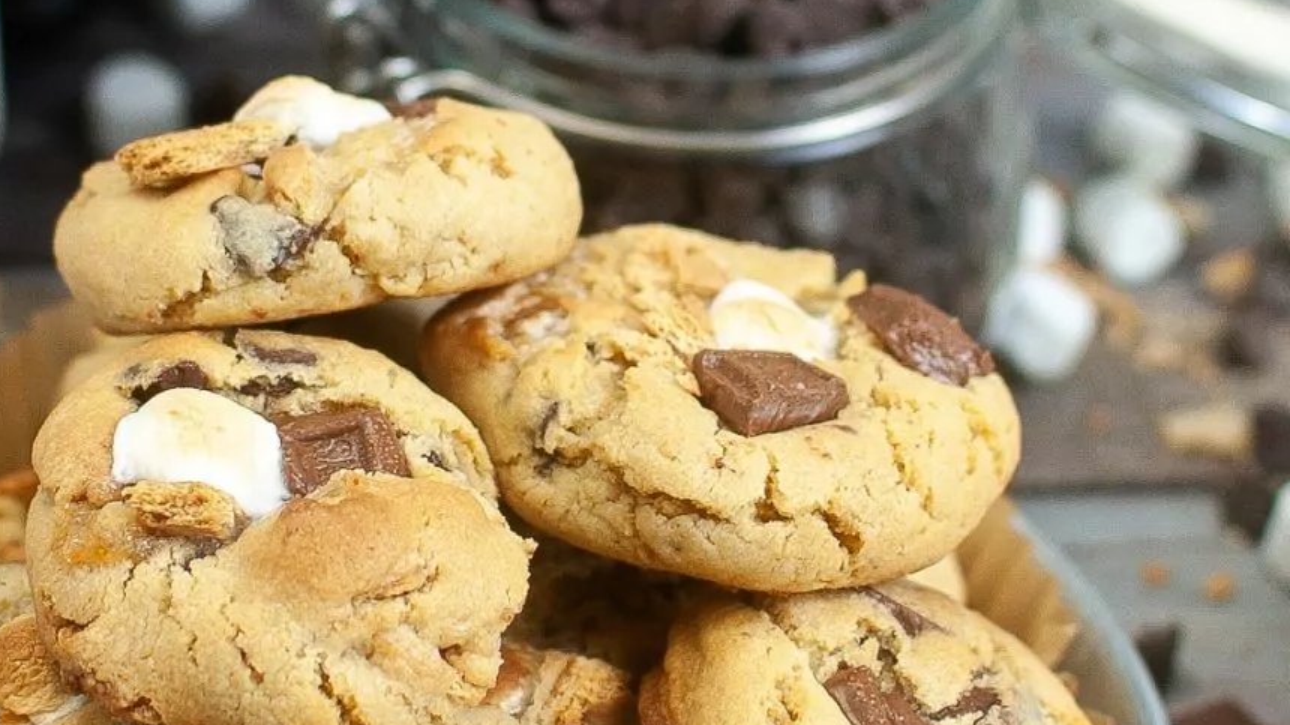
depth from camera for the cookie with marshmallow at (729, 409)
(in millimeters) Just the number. 441
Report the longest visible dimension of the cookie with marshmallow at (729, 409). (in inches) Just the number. 2.8
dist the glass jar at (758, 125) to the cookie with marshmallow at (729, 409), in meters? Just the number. 0.121
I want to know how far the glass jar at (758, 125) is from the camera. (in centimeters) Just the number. 55.4
